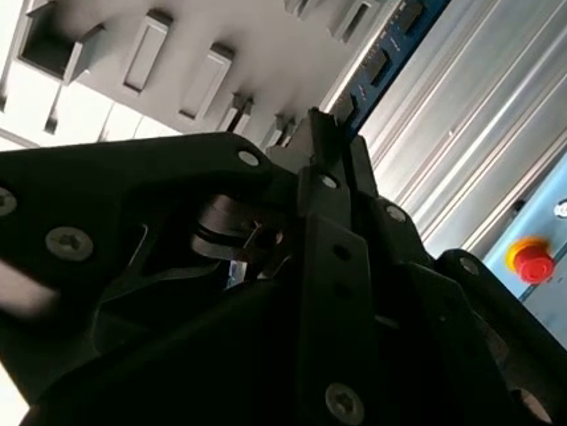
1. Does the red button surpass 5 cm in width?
No.
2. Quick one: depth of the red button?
Roughly 40.5 cm.
